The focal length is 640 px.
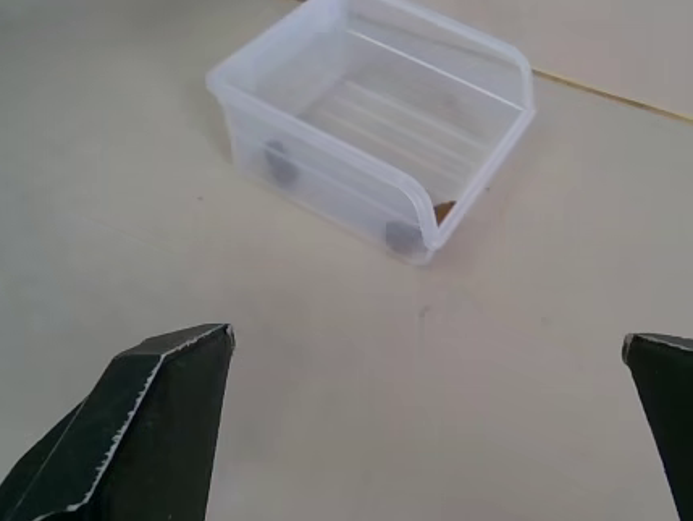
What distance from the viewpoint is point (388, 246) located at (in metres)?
0.260

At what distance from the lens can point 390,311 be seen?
9.40 inches

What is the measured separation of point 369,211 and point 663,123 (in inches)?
7.36

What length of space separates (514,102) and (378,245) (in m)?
0.096

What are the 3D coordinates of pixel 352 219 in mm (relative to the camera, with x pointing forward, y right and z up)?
(262, 3, 17)

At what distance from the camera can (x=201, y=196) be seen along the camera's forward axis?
0.269m

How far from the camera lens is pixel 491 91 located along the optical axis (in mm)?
292

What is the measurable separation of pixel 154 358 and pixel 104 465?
0.055 feet

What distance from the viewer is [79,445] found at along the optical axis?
0.208 ft

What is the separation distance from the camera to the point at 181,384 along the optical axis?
3.12 inches

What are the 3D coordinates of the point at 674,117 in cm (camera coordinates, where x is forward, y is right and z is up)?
(34.0, 17.8, 7.8)

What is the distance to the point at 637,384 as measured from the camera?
9.7 cm

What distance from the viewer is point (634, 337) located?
95mm

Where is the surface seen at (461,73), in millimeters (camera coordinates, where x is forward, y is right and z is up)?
(295, 53, 86)

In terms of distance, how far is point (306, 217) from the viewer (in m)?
0.267

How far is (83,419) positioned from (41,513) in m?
0.011
